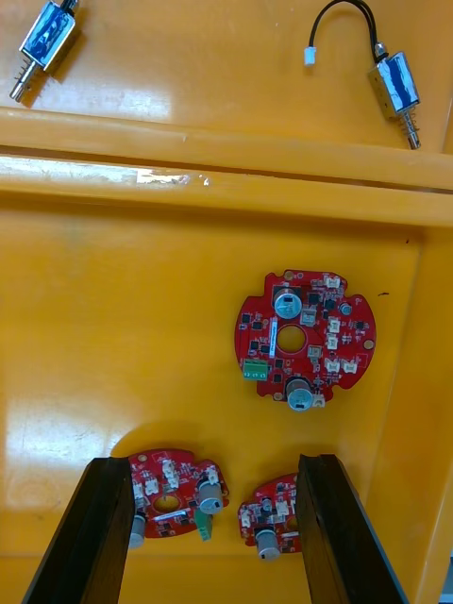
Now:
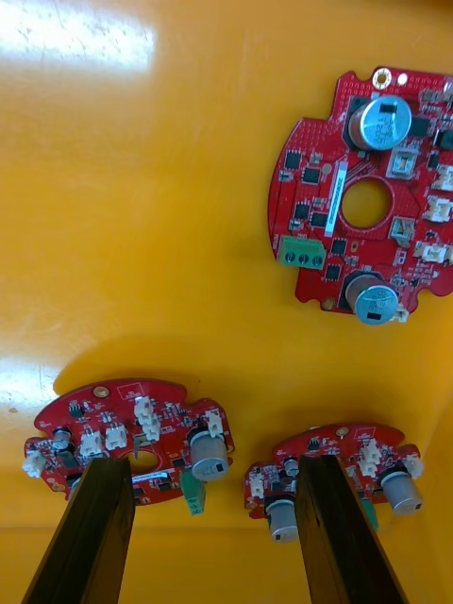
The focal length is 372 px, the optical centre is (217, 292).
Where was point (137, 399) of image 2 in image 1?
[164, 461]
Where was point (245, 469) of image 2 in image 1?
[237, 507]
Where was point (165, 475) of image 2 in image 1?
[184, 513]
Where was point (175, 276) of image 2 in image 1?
[183, 385]
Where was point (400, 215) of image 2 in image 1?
[312, 344]
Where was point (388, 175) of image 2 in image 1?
[301, 323]
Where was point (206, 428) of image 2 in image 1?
[207, 479]
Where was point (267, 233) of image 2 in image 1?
[236, 357]
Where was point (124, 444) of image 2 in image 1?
[156, 491]
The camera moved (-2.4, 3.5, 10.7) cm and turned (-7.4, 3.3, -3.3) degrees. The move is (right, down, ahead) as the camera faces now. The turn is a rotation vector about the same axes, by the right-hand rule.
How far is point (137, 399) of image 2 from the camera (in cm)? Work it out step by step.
Same point in image 1: (164, 461)
Lens distortion: small
Corrected for the turn = (164, 461) rotated by (7.4, -3.3, 3.3) degrees = (137, 404)
Disparity in y = 404 − 399 = 5 px, too small to triangulate
Depth by eye ≈ 15.5 cm
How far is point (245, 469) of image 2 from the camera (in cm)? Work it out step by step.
Same point in image 1: (237, 507)
Lens distortion: small
Corrected for the turn = (237, 507) rotated by (7.4, -3.3, 3.3) degrees = (205, 447)
Disparity in x = 205 − 245 = -40 px
Pixels from centre = 205 − 217 = -12 px
Depth = (focal length × move right − pixels from centre × move ahead) / disparity = (372 × (-2.4) − (-12) × 10.7) / (-40) = (-892.8 − (-128.4)) / (-40) = -764.4 / (-40) = 19.1 cm
